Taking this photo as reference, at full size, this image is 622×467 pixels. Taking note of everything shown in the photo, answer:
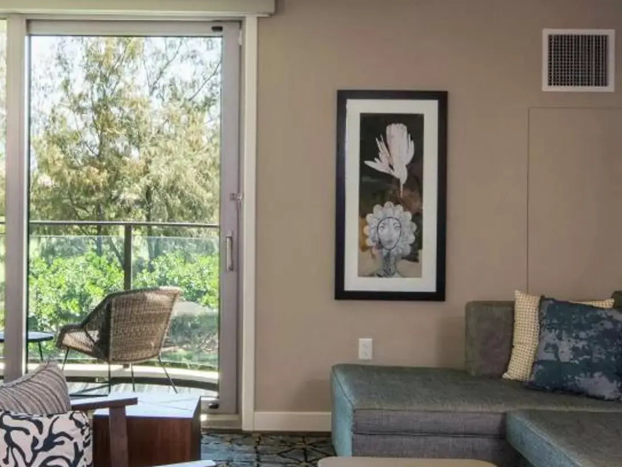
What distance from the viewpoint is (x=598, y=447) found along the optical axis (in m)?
4.36

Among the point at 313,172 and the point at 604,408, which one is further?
the point at 313,172

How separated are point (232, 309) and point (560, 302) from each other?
6.03 feet

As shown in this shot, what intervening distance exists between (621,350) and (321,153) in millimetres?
2005

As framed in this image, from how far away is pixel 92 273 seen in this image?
6656 mm

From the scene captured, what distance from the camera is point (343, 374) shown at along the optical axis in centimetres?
594

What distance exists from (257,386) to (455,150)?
1.69 meters

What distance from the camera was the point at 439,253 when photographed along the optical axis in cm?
661

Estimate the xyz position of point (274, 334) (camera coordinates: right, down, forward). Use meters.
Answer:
(-0.21, 0.57, 6.60)

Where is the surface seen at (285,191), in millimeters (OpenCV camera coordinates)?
(-147, -226, 6616)

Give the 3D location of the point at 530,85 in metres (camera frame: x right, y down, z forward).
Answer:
(1.18, -0.79, 6.68)

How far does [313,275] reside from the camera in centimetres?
661

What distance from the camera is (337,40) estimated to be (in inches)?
261

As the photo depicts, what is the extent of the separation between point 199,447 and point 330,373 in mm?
2365

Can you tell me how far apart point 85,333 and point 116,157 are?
1009 millimetres

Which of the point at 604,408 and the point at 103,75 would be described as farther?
the point at 103,75

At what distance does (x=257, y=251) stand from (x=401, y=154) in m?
0.95

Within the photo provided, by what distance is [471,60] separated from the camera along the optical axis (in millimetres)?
6665

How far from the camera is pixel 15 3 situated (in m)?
6.40

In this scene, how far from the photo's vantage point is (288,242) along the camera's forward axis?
21.7 feet
